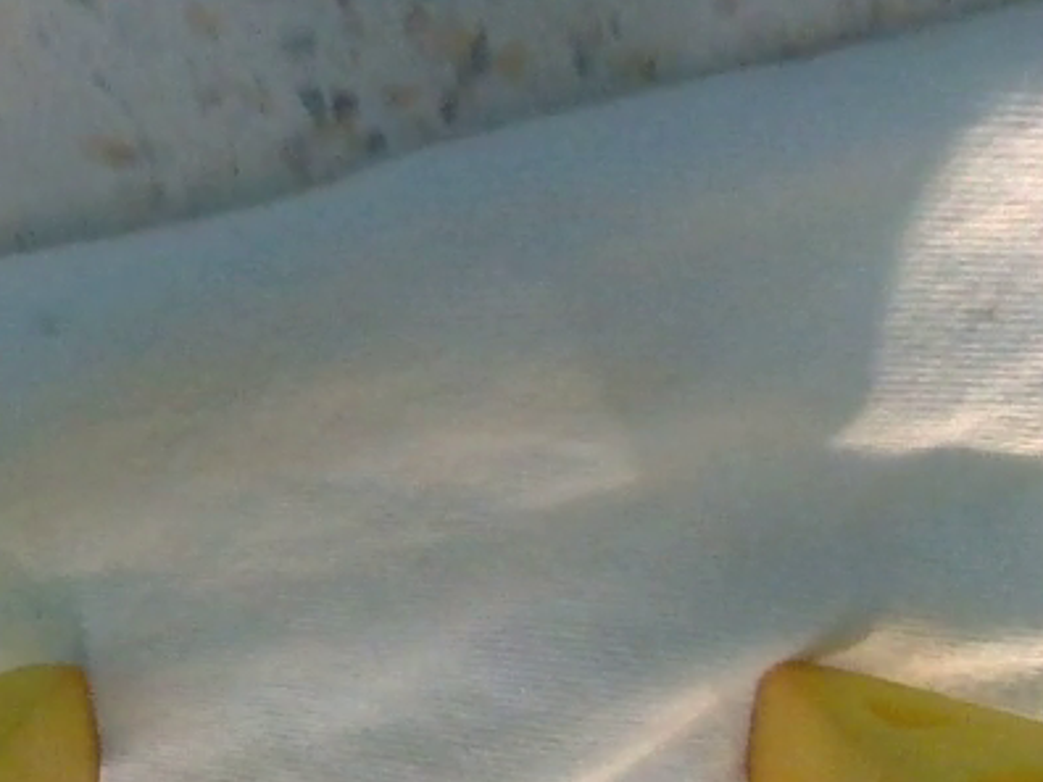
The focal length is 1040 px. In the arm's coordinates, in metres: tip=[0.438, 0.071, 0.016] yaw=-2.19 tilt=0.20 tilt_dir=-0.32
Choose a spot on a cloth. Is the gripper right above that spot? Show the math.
Cloth: pixel (422, 488)
Spot straight below the gripper: (423, 699)
Gap right in the image: about 0.000 m
Gap up in the image: about 0.022 m
Image right, in the arm's axes = (cos(yaw), sin(yaw)) = (cos(-2.19), sin(-2.19)) = (-0.580, -0.814)
Image up, in the arm's axes = (-sin(yaw), cos(yaw)) = (0.814, -0.580)
Move = gap right * image right + gap up * image up = 0.000 * (-0.580, -0.814) + 0.022 * (0.814, -0.580) = (0.018, -0.013) m
New position = tip + move = (0.438, 0.071) + (0.018, -0.013) = (0.456, 0.058) m
Distance to move = sqrt(0.018^2 + (-0.013)^2) = 0.022 m
Lined up (within 0.02 m)? 0.022 >= 0.02, so no
